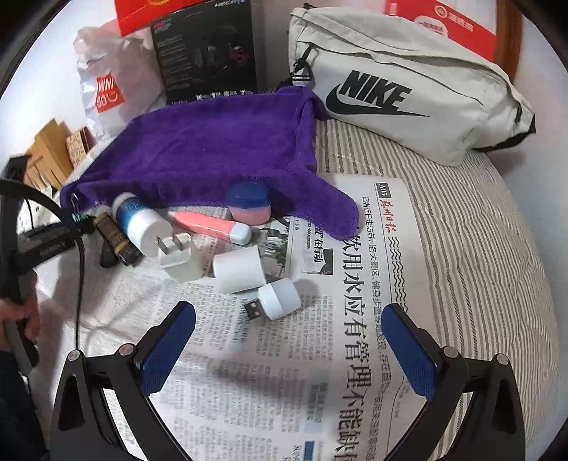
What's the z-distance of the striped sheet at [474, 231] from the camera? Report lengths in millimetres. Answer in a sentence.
From the viewpoint of this photo, the striped sheet is 179 millimeters away.
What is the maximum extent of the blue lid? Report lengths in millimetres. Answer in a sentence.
A ruler laid along the blue lid would read about 33 millimeters.
